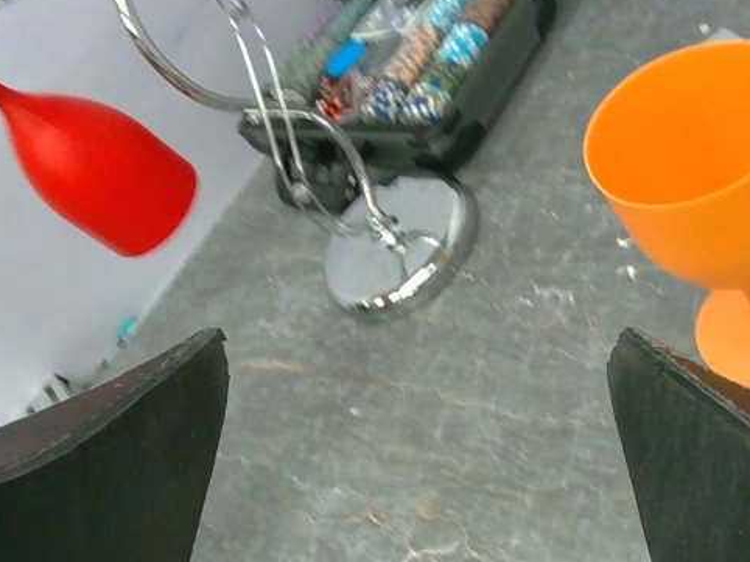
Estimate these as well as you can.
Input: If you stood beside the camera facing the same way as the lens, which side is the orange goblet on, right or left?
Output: Right
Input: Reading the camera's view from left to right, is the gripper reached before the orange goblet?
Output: Yes
